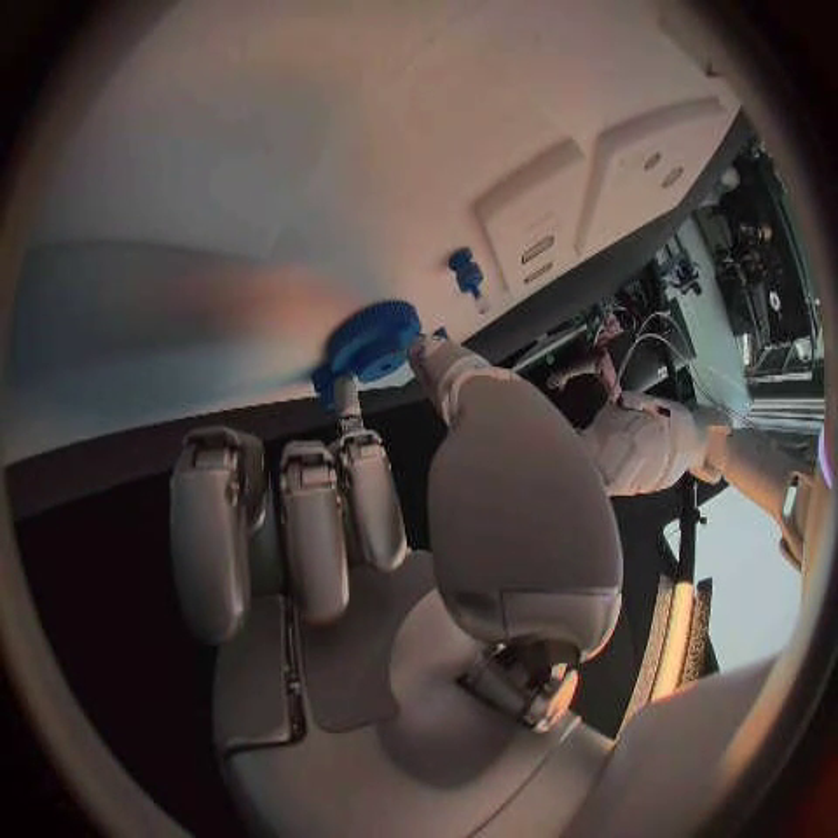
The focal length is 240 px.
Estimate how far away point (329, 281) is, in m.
0.089
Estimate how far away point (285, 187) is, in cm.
4.6
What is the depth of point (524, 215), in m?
0.088
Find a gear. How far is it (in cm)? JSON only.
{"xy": [369, 337], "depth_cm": 12.5}
